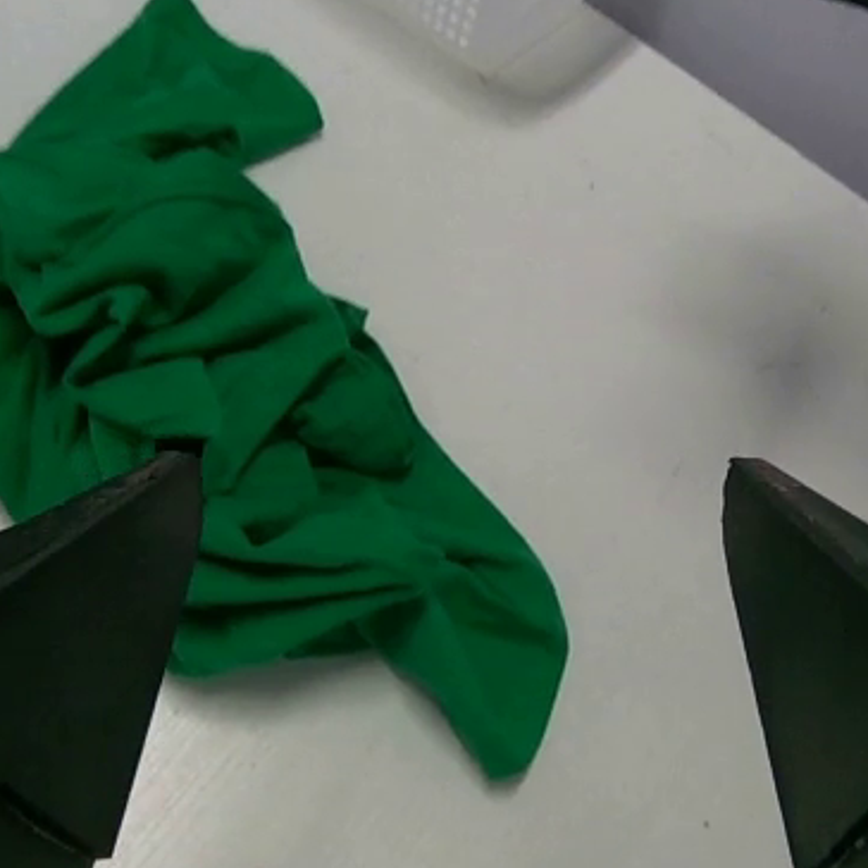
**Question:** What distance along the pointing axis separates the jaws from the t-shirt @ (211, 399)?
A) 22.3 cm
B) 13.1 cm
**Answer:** B)

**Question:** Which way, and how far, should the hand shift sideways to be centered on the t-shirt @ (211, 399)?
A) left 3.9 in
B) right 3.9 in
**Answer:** A)

